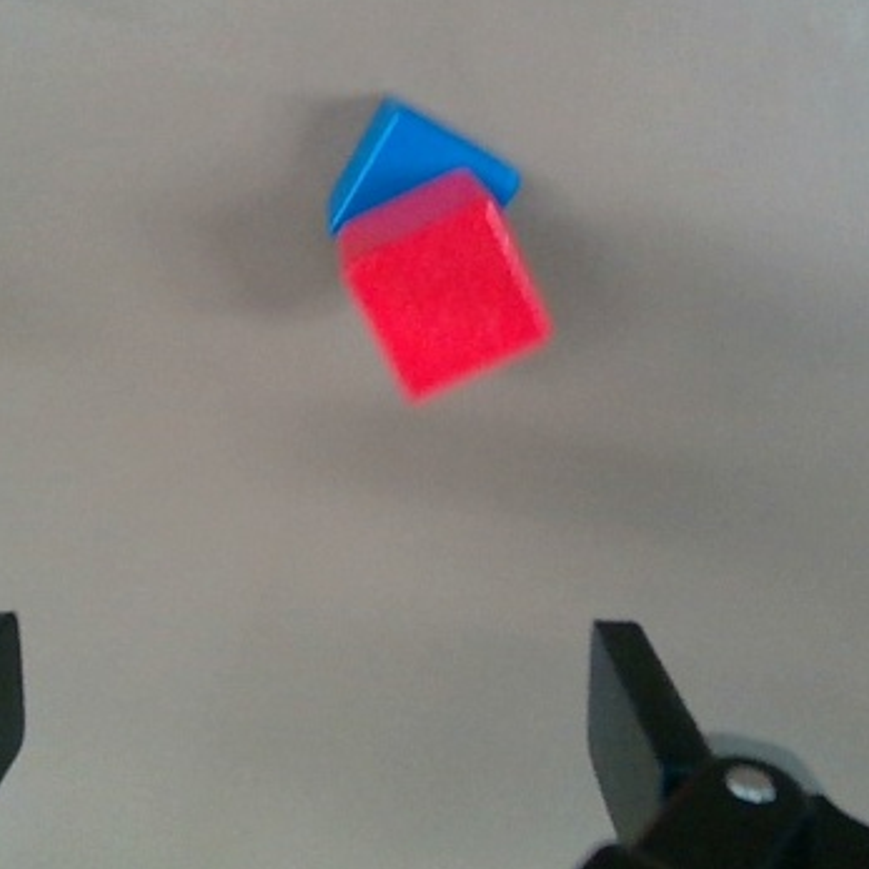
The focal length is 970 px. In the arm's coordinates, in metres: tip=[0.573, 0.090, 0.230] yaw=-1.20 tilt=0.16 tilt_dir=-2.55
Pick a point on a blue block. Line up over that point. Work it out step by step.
Blue block: pixel (404, 149)
Going straight down, the gripper lands at: (325, 287)
Gap right in the picture ~ 0.029 m
Gap up in the picture ~ 0.061 m
Picture right, in the arm's axes = (cos(yaw), sin(yaw)) = (cos(-1.20), sin(-1.20)) = (0.362, -0.932)
Picture up, in the arm's axes = (-sin(yaw), cos(yaw)) = (0.932, 0.362)
Move = gap right * picture right + gap up * picture up = 0.029 * (0.362, -0.932) + 0.061 * (0.932, 0.362) = (0.067, -0.005) m
Goal = tip + move = (0.573, 0.090) + (0.067, -0.005) = (0.640, 0.085) m
Length of the move = sqrt(0.067**2 + (-0.005)**2) = 0.067 m
Already lined up (within 0.02 m)? 0.067 >= 0.02, so no
